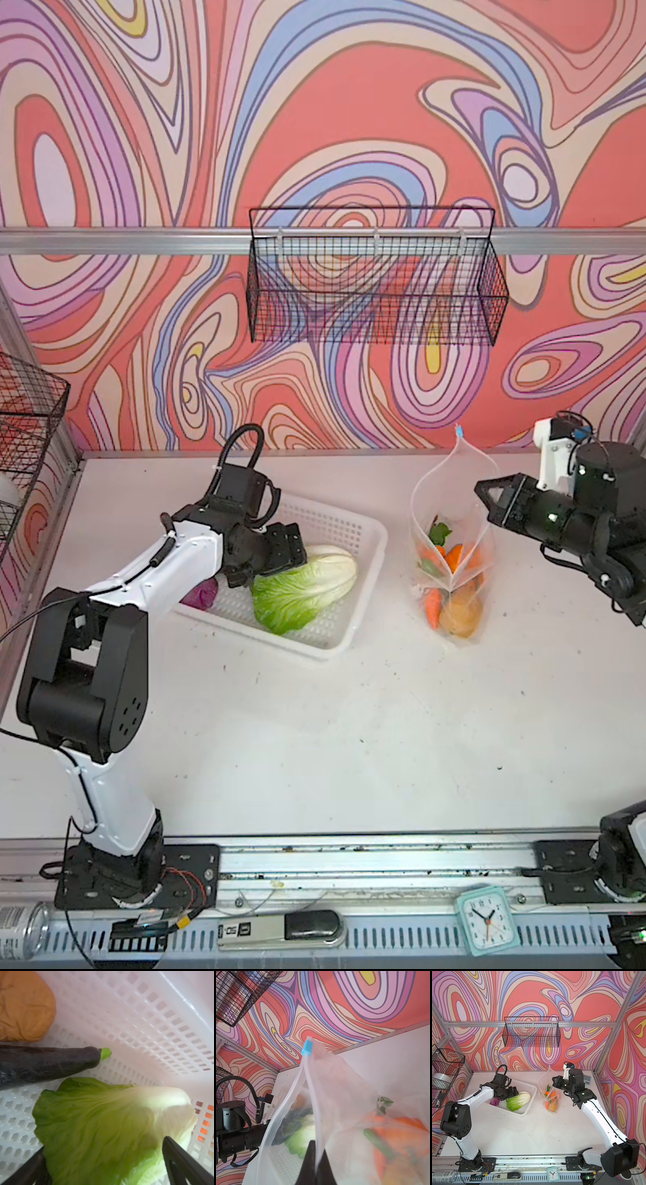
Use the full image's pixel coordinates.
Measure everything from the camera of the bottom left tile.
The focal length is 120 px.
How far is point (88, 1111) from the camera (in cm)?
9.0
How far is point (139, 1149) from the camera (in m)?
0.085
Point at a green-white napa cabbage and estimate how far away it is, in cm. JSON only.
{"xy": [105, 1119], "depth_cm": 8.8}
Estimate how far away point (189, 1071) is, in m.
0.174
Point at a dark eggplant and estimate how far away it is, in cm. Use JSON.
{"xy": [13, 1065], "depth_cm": 9.7}
